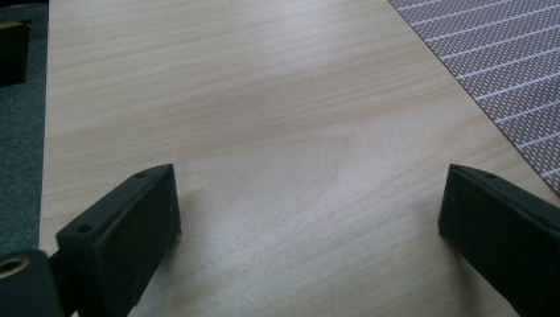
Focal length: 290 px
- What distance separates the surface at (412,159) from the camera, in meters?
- approx. 0.110 meters
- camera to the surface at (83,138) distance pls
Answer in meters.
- approx. 0.115 meters
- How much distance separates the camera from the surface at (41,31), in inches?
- approx. 43.0 inches
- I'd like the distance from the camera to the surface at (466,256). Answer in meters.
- approx. 0.080 meters
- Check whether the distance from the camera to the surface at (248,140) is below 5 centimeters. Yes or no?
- no
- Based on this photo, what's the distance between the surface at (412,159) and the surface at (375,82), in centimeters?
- approx. 3.9 centimeters
